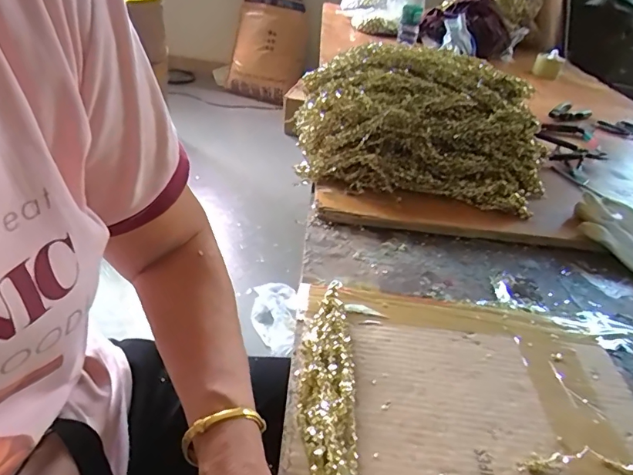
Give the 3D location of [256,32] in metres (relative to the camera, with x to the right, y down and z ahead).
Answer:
(-0.314, -1.071, 2.369)

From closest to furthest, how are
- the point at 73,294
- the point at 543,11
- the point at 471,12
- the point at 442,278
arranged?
1. the point at 73,294
2. the point at 442,278
3. the point at 471,12
4. the point at 543,11

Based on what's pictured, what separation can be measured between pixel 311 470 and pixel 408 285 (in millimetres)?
243

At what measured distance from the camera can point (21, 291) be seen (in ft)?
0.619

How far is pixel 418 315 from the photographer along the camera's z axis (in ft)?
1.489

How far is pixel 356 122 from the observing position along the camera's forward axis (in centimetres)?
62.9

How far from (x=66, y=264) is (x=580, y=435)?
1.252ft

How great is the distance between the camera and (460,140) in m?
0.647

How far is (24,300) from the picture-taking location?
0.625 feet

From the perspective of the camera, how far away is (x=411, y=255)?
0.551 m

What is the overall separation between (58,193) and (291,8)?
2.324m

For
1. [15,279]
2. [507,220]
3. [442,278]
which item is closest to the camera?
[15,279]

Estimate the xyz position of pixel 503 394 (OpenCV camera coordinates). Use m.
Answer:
(0.156, 0.131, 0.386)

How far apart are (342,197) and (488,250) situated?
19.7cm

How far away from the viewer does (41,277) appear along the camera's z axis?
198 mm

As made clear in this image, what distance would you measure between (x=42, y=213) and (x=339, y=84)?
538 millimetres

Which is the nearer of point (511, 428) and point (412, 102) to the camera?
point (511, 428)

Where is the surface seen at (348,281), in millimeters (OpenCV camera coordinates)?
(35, 47, 499)

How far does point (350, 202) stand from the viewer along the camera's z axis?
612mm

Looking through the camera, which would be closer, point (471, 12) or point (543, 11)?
point (471, 12)

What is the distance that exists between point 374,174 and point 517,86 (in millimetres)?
253

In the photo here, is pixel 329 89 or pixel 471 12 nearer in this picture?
pixel 329 89
